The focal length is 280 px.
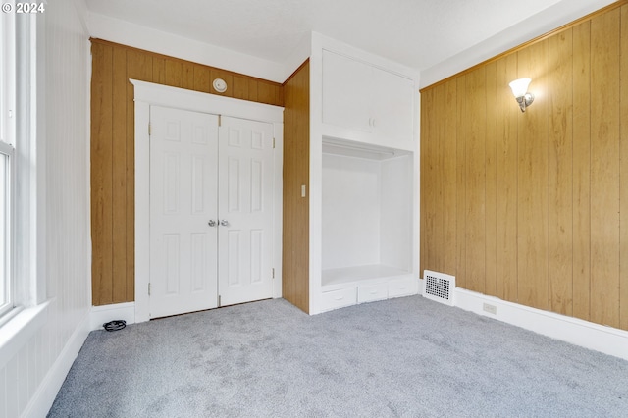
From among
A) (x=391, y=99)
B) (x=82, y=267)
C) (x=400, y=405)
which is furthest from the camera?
(x=391, y=99)

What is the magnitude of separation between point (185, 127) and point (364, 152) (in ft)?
7.42

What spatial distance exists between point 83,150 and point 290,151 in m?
1.90

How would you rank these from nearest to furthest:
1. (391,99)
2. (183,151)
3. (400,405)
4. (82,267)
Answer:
(400,405) < (82,267) < (183,151) < (391,99)

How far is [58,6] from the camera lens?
5.88 feet

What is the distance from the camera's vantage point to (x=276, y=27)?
2758 mm

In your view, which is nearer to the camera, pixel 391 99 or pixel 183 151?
pixel 183 151

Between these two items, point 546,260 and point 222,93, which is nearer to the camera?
point 546,260

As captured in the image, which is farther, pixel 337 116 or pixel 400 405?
pixel 337 116

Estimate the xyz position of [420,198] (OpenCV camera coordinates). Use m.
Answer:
(1.38, -0.13, 3.64)

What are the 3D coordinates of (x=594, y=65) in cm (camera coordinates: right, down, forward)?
(218, -112, 220)

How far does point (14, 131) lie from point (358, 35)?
2836mm

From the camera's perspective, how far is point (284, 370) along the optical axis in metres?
1.88

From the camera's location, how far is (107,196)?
8.50 ft

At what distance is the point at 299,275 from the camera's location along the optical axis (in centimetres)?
305

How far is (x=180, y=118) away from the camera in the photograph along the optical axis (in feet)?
9.46

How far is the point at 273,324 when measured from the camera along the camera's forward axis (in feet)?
8.65

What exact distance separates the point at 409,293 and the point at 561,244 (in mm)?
1648

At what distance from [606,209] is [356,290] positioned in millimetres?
2227

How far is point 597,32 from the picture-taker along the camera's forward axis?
2.18 meters

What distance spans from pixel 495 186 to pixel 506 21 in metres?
1.54

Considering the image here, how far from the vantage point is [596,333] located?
215cm

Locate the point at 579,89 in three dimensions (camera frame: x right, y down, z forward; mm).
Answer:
(2139, -961, 2271)
